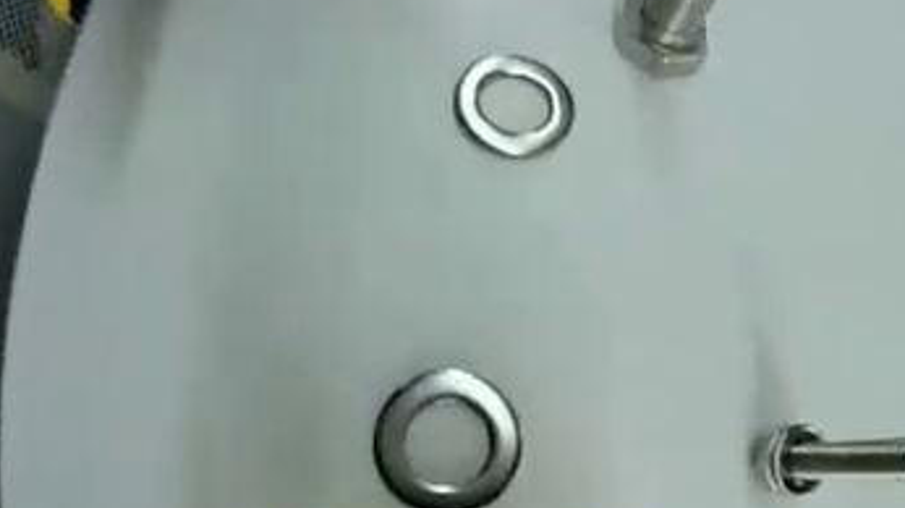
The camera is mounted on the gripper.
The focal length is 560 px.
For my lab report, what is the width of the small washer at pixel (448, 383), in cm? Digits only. 3.5
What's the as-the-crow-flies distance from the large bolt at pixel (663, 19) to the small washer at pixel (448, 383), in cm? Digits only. 12.6
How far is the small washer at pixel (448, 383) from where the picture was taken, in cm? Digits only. 13.6
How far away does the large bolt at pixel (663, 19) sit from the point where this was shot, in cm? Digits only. 14.0
